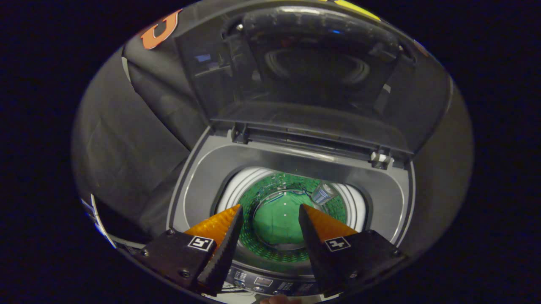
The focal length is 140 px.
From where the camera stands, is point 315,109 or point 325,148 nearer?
point 315,109

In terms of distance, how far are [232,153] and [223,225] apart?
0.526ft

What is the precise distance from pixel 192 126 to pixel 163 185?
1.975 ft

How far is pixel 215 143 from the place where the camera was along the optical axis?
247mm

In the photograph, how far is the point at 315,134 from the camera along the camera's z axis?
195 mm

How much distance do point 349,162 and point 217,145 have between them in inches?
9.13

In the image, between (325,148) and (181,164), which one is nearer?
(325,148)

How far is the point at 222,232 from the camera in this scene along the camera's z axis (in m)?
0.085

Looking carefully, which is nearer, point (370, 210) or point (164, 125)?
point (370, 210)

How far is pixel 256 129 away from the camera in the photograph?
0.225 m

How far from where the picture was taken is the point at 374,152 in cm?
17.1

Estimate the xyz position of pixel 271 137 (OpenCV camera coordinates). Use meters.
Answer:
(-0.004, -0.032, 0.225)

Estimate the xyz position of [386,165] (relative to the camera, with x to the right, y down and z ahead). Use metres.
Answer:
(0.181, 0.021, 0.161)

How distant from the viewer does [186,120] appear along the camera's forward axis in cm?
71.2

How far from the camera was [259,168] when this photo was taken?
0.259 metres

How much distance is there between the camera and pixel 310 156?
7.69 inches

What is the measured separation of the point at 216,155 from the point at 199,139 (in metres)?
0.059
